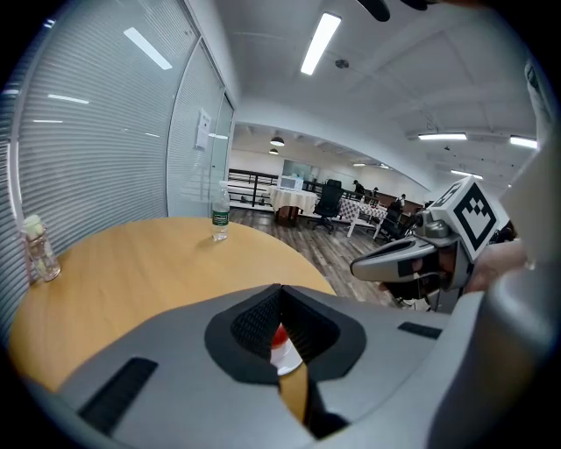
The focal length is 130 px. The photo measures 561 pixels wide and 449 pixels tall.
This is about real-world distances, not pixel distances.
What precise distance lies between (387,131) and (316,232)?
3.75m

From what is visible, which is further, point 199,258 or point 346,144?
point 346,144

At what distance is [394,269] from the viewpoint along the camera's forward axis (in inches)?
4.46

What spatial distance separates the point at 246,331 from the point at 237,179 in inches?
148.21

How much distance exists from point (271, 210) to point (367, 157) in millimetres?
3133

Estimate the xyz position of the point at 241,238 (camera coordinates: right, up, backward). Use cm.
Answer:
(-16.8, -6.5, -55.5)

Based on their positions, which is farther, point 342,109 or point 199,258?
point 342,109

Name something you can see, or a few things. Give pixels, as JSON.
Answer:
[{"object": "apple", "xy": [278, 334]}]

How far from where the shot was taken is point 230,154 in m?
2.67

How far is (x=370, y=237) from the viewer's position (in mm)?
3036

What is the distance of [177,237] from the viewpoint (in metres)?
0.45

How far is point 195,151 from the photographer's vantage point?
1.31m

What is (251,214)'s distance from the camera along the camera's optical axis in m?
3.00

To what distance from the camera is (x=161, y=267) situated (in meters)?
0.30

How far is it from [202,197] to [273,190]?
1.19m

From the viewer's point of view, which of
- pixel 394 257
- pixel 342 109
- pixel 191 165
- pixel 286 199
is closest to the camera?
pixel 394 257

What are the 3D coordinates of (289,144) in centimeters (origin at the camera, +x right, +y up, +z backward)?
(32.6, 279.0, -426.2)

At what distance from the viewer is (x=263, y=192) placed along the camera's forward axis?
360.4 cm
